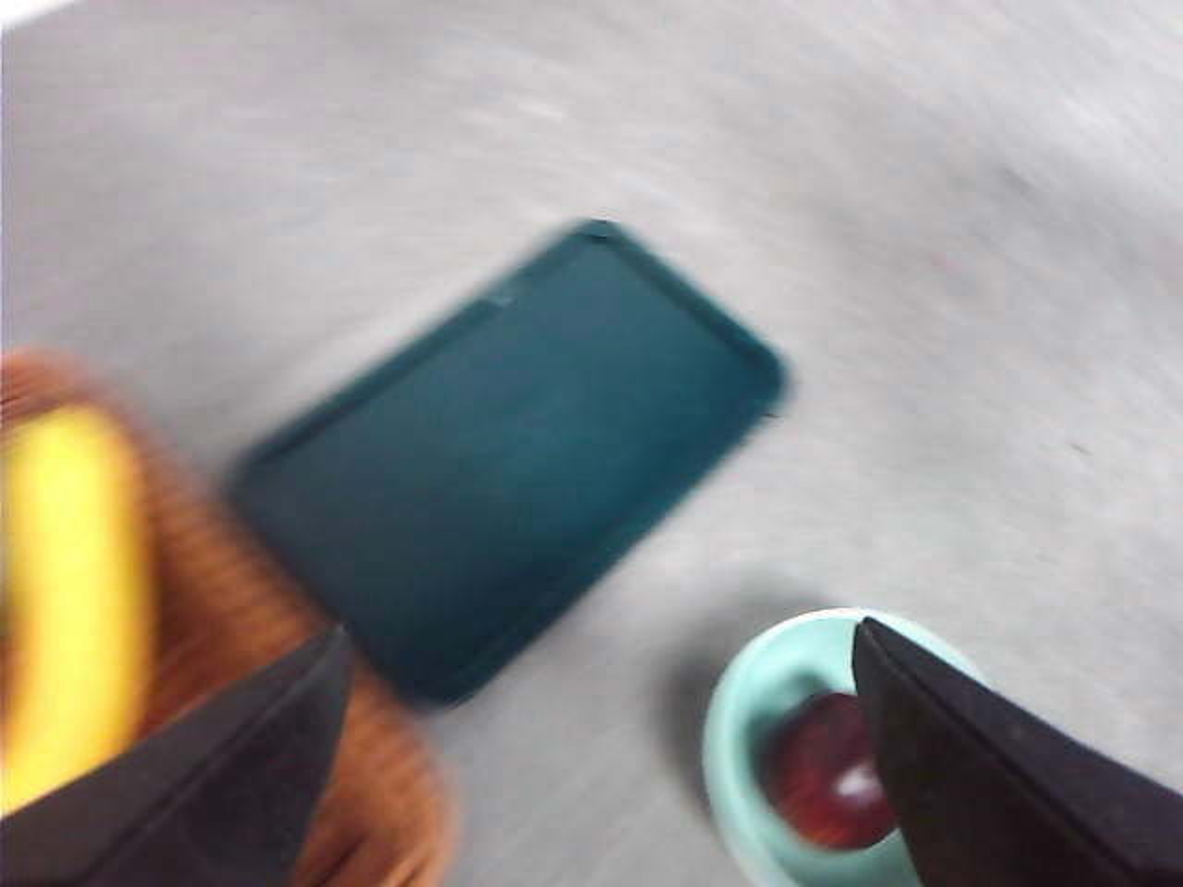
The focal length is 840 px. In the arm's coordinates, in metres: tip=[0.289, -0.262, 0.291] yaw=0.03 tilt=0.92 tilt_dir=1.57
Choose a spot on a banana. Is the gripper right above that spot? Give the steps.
Banana: pixel (80, 608)
Spot straight below the gripper: (581, 857)
Error right in the image ≈ -0.191 m
Error up in the image ≈ 0.076 m
Image right, in the arm's axes = (cos(yaw), sin(yaw)) = (cos(0.03), sin(0.03)) = (1.000, 0.030)
Image up, in the arm's axes = (-sin(yaw), cos(yaw)) = (-0.030, 1.000)
Move = error right · image right + error up · image up = -0.191 · (1.000, 0.030) + 0.076 · (-0.030, 1.000) = (-0.193, 0.070) m
New position = tip + move = (0.289, -0.262) + (-0.193, 0.070) = (0.096, -0.192) m
Length of the move = √((-0.193)² + 0.070²) = 0.205 m
Lined up (within 0.02 m)? 0.205 ≥ 0.02, so no
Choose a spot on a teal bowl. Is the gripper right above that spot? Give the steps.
Teal bowl: pixel (799, 660)
Spot straight below the gripper: (581, 857)
Error right in the image ≈ 0.098 m
Error up in the image ≈ 0.080 m
Image right, in the arm's axes = (cos(yaw), sin(yaw)) = (cos(0.03), sin(0.03)) = (1.000, 0.030)
Image up, in the arm's axes = (-sin(yaw), cos(yaw)) = (-0.030, 1.000)
Move = error right · image right + error up · image up = 0.098 · (1.000, 0.030) + 0.080 · (-0.030, 1.000) = (0.096, 0.083) m
New position = tip + move = (0.289, -0.262) + (0.096, 0.083) = (0.385, -0.179) m
Length of the move = √(0.096² + 0.083²) = 0.127 m
Lined up (within 0.02 m)? 0.127 ≥ 0.02, so no
